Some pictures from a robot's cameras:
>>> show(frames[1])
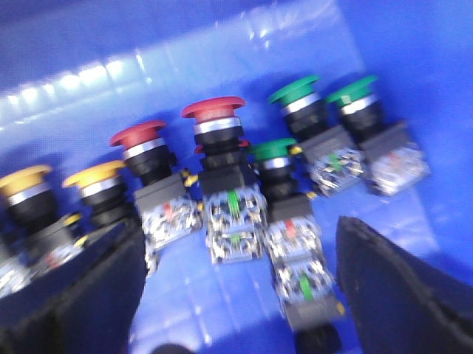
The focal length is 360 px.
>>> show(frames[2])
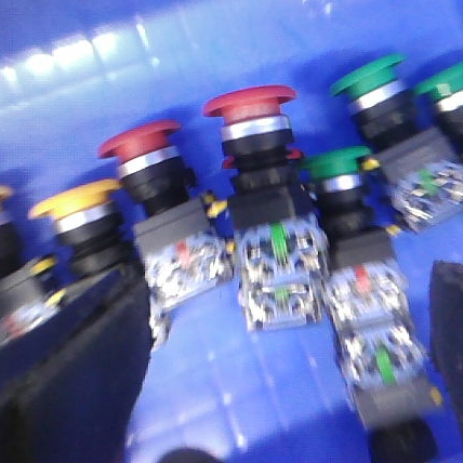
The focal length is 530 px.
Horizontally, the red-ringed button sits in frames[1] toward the left.
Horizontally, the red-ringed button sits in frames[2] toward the left.
